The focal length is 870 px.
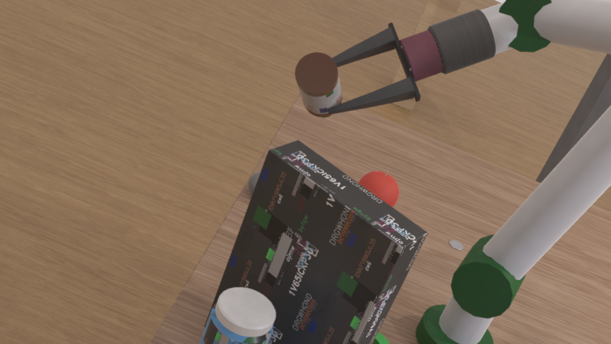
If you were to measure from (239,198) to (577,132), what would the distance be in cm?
156.8

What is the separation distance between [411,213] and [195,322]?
541 mm

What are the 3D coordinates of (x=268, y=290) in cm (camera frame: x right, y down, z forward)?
(-4.4, 14.1, 103.2)

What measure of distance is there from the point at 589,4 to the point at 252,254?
1.714 feet

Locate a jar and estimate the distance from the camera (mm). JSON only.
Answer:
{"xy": [240, 319], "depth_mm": 929}

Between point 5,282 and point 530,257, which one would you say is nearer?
point 530,257

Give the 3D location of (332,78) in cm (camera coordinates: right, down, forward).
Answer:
(3.5, -12.0, 111.6)

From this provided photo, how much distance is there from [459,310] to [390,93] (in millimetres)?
312

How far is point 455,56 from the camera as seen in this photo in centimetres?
117.0

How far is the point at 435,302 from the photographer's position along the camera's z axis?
1330mm

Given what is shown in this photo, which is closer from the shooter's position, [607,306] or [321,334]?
[321,334]

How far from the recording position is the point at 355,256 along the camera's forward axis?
3.086 ft

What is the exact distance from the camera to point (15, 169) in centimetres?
238.1

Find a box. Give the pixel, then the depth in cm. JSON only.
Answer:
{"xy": [320, 250], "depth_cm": 96.8}

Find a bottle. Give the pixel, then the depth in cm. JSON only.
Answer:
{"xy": [318, 83], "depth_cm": 111.6}

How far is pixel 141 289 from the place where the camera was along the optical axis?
2149mm

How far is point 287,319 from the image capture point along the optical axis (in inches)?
40.33

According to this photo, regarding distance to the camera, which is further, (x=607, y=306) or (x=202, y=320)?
(x=607, y=306)

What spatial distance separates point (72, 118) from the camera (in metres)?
2.69

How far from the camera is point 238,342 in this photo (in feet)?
3.05
